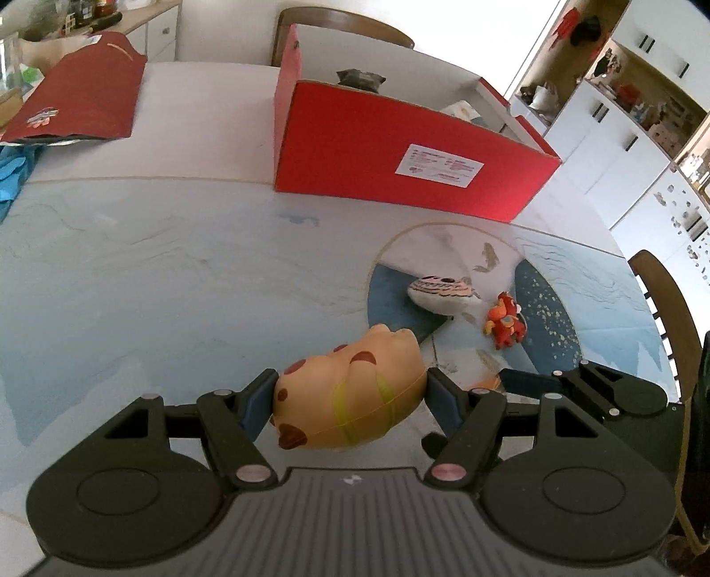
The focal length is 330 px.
Query: Is the yellow plush toy @ (344,397)'s width under 0.7 inches?
Result: No.
Query: Compute the real length of the white shell-like oval toy @ (439,295). [inches]
Result: About 2.1 inches.
Query: Need to know how long the yellow plush toy @ (344,397) is before moving on. [inches]
Result: About 2.6 inches.
Query: distance from camera to the small red plush horse, in inches?
Result: About 10.0 inches.
Query: In this picture, how far from the camera is the white label @ (425,163), in inches?
Result: About 10.6 inches.
